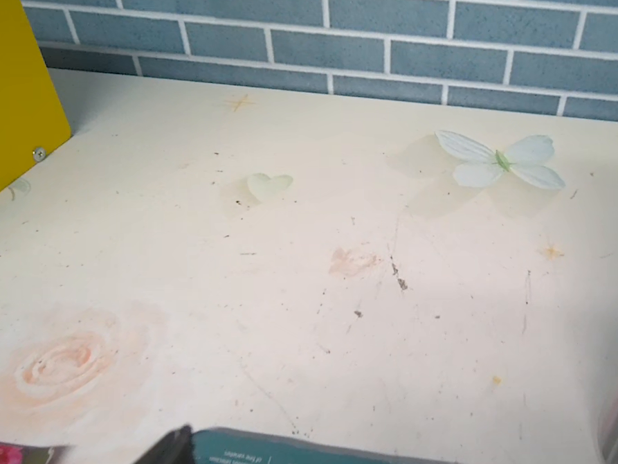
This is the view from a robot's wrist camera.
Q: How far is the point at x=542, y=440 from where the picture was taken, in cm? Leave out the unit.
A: 20.4
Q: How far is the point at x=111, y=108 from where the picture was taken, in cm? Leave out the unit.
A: 46.8
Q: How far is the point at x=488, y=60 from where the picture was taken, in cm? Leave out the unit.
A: 43.2
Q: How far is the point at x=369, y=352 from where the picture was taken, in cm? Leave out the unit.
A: 25.0
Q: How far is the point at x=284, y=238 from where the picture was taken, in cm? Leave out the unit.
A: 32.0
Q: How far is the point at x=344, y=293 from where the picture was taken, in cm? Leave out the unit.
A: 28.0
